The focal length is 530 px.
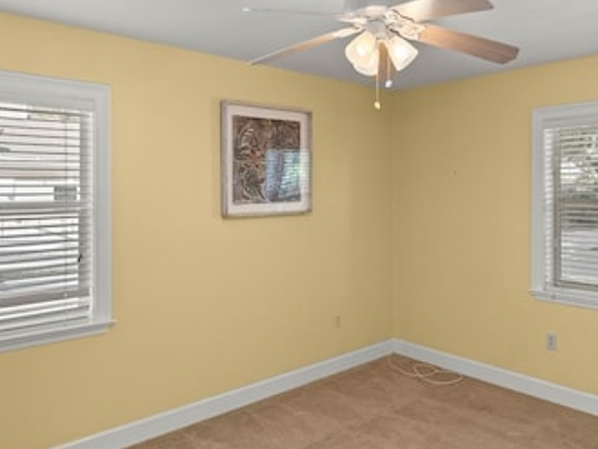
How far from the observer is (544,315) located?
3702 millimetres

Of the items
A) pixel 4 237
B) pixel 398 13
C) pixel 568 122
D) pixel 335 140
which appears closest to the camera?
pixel 398 13

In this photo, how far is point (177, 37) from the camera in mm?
3212

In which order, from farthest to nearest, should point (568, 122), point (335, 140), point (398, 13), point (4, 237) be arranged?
1. point (335, 140)
2. point (568, 122)
3. point (4, 237)
4. point (398, 13)

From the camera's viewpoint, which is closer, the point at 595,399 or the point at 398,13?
the point at 398,13

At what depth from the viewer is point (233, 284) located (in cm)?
381

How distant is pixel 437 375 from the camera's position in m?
4.26

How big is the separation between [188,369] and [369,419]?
1.25 metres

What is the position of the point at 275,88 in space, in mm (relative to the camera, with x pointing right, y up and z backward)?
(-156, 1008, -3922)

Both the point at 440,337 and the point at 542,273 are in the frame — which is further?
the point at 440,337

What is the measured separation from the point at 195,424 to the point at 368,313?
1741 millimetres

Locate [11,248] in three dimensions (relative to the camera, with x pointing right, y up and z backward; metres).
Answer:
(-1.49, -0.12, -2.97)

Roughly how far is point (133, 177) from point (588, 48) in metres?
2.95

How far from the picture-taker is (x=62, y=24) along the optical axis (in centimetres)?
303

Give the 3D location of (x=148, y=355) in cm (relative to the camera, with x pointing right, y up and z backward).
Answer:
(-91, -81, -343)

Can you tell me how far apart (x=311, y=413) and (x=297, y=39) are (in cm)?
246

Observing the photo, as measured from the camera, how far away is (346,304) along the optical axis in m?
4.49

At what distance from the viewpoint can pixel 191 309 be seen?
362 cm

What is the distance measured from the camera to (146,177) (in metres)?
3.38

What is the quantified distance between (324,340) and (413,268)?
1039 millimetres

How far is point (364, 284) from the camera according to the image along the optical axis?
15.2 feet

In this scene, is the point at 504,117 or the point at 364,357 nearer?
the point at 504,117

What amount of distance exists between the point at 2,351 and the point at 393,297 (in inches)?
120
